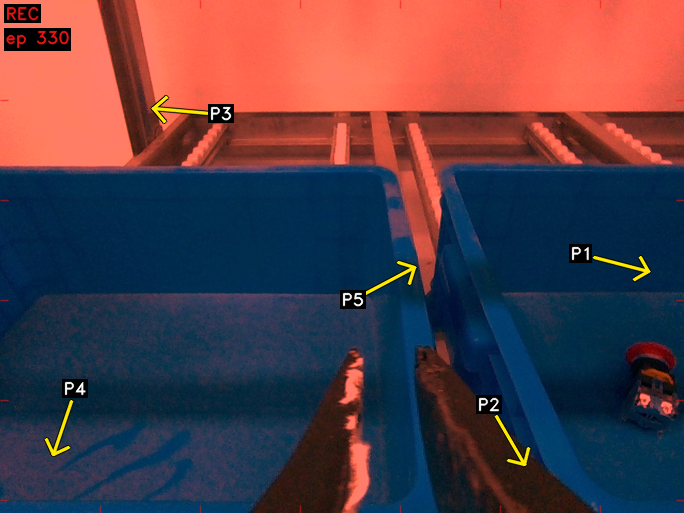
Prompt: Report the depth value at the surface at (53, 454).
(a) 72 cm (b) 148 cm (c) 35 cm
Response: (c)

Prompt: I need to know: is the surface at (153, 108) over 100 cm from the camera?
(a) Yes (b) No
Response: (b)

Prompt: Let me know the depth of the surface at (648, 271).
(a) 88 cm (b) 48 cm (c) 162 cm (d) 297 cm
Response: (b)

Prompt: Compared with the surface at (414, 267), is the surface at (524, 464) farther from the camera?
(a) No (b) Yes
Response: (a)

